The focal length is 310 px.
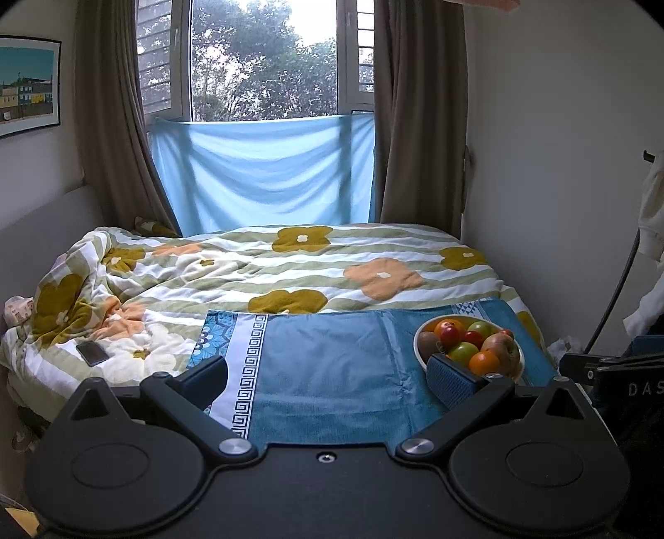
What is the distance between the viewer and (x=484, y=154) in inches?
51.41

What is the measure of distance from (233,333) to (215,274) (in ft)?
2.142

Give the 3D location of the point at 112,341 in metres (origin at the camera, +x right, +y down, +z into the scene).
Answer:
(-0.688, 0.172, 0.812)

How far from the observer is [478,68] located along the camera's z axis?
44.95 inches

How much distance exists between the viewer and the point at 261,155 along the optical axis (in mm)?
1610

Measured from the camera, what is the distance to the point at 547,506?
0.034 meters

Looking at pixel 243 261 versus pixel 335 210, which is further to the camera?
pixel 335 210

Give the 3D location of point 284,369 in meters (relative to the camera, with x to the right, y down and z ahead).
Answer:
(-0.069, 0.134, 0.494)

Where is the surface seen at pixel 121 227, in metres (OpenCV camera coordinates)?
(-1.270, -0.375, 1.584)

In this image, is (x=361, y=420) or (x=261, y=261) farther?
(x=261, y=261)

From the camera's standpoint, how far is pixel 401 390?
17.55 inches

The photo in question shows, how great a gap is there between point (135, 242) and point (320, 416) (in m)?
1.387

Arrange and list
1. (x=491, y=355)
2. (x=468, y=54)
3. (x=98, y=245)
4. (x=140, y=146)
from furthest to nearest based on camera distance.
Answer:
(x=140, y=146) → (x=468, y=54) → (x=98, y=245) → (x=491, y=355)

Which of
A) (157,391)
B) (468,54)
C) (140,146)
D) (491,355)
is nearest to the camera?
(157,391)

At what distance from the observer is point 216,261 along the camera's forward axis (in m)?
1.238

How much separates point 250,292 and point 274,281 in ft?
0.327

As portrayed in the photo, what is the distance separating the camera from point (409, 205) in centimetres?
166.0

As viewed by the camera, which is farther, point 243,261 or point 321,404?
point 243,261

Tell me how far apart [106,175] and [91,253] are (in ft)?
2.713

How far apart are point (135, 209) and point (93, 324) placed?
1.036m

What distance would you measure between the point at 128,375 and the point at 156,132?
4.740 feet

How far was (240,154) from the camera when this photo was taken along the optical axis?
1595 millimetres

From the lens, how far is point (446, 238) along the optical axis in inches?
57.25
